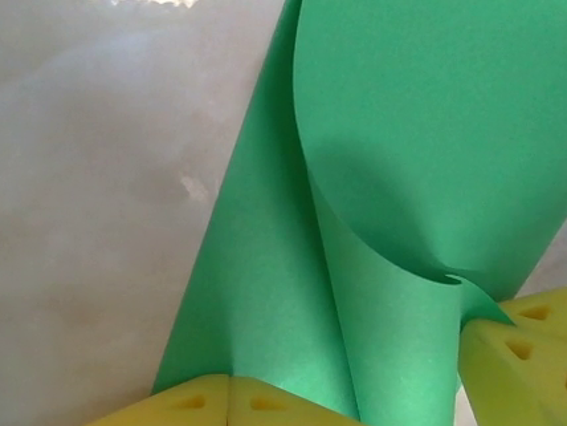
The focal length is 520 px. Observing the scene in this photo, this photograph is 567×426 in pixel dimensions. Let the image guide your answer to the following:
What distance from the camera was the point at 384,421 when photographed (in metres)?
0.108

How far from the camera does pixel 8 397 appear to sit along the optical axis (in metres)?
0.068

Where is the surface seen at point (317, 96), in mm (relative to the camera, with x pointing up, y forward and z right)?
(17, 76, 5)

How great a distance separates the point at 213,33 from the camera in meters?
0.064

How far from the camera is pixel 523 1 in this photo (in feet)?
0.307

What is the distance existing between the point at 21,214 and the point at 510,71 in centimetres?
8.7

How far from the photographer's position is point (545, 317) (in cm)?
10.6

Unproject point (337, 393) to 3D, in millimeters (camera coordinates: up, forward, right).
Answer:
(-37, 109, 11)

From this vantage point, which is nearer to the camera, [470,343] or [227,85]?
[227,85]

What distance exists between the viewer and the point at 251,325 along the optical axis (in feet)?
0.291

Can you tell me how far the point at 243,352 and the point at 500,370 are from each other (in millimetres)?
47

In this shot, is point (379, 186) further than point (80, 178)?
Yes

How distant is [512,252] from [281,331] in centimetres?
6.6

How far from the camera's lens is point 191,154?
0.069 meters

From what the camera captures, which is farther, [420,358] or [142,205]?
[420,358]

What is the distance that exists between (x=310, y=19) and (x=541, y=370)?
0.225 feet

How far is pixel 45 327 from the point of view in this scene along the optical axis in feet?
0.220

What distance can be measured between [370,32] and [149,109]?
35 mm

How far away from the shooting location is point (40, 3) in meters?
0.051

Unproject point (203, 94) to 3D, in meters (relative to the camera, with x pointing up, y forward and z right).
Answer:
(0.015, 0.066, -0.010)

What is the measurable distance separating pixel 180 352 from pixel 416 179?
51 millimetres
